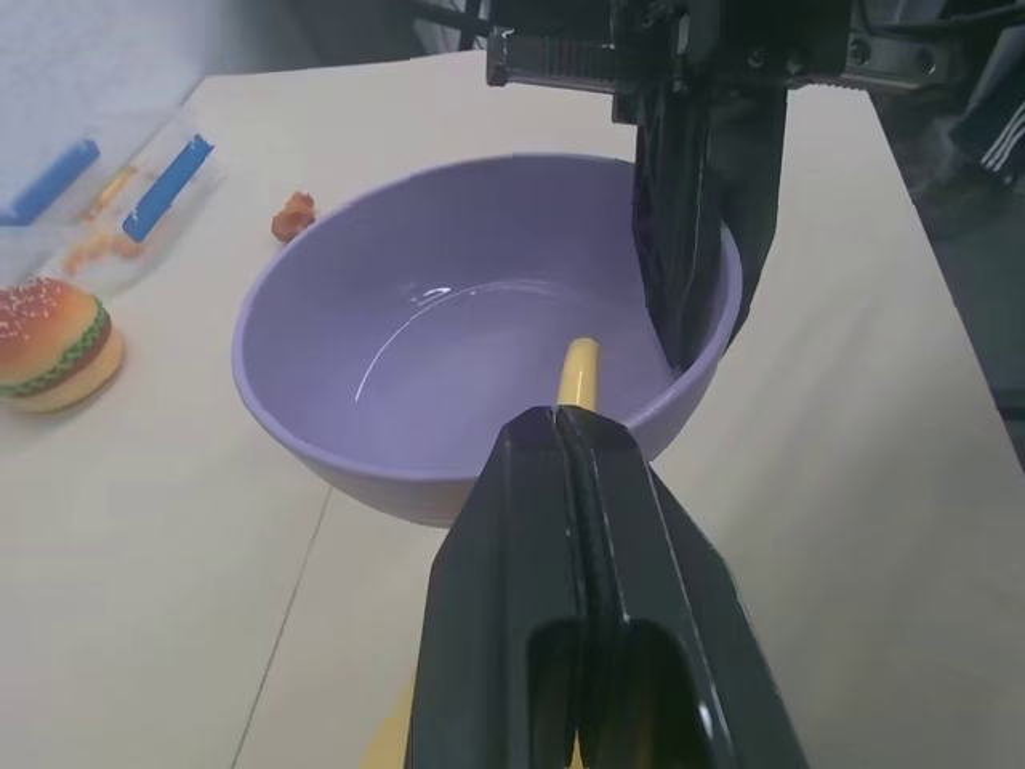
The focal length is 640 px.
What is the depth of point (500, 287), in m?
0.21
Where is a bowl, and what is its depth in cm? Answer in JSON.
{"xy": [418, 319], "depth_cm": 21.0}
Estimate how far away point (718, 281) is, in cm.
14.8
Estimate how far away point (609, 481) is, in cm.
6.9
